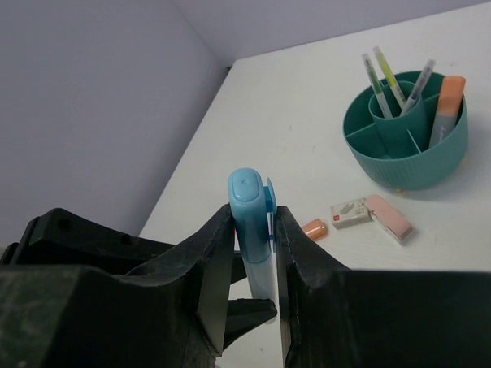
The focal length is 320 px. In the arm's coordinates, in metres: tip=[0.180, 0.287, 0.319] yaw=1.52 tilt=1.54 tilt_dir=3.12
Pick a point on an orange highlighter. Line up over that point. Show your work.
Orange highlighter: at (452, 87)
Spot straight below the gripper: (254, 214)
Offset right in the picture ≈ 0.129 m
Offset up in the picture ≈ 0.229 m
Picture right, in the arm's axes = (cos(yaw), sin(yaw)) = (cos(1.52), sin(1.52)) = (0.051, 0.999)
Picture up, in the arm's axes = (-sin(yaw), cos(yaw)) = (-0.999, 0.051)
Move = offset right · picture right + offset up · picture up = 0.129 · (0.051, 0.999) + 0.229 · (-0.999, 0.051) = (-0.222, 0.141) m
New position = tip + move = (0.180, 0.287) + (-0.222, 0.141) = (-0.042, 0.428) m
Distance to move = √((-0.222)² + 0.141²) = 0.263 m
Already lined up (within 0.02 m)? 0.263 ≥ 0.02, so no
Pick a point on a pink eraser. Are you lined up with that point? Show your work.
Pink eraser: at (384, 213)
Spot straight below the gripper: (254, 214)
Offset right in the picture ≈ 0.006 m
Offset up in the picture ≈ 0.134 m
Picture right, in the arm's axes = (cos(yaw), sin(yaw)) = (cos(1.52), sin(1.52)) = (0.051, 0.999)
Picture up, in the arm's axes = (-sin(yaw), cos(yaw)) = (-0.999, 0.051)
Move = offset right · picture right + offset up · picture up = 0.006 · (0.051, 0.999) + 0.134 · (-0.999, 0.051) = (-0.134, 0.013) m
New position = tip + move = (0.180, 0.287) + (-0.134, 0.013) = (0.046, 0.300) m
Distance to move = √((-0.134)² + 0.013²) = 0.135 m
Lined up (within 0.02 m)? 0.135 ≥ 0.02, so no
